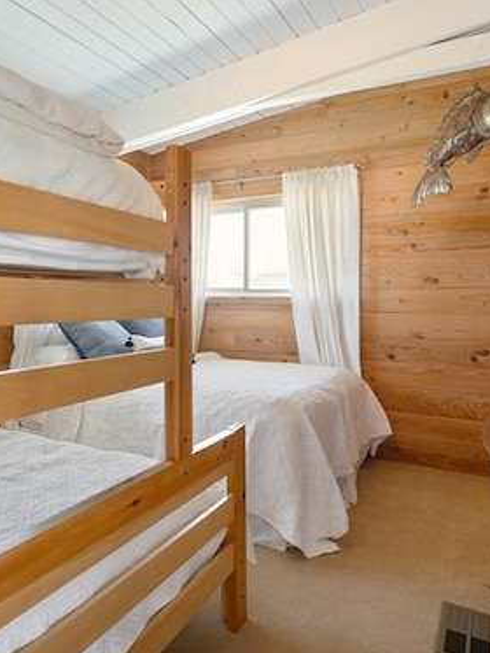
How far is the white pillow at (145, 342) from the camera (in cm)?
311.5
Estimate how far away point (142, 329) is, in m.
3.660
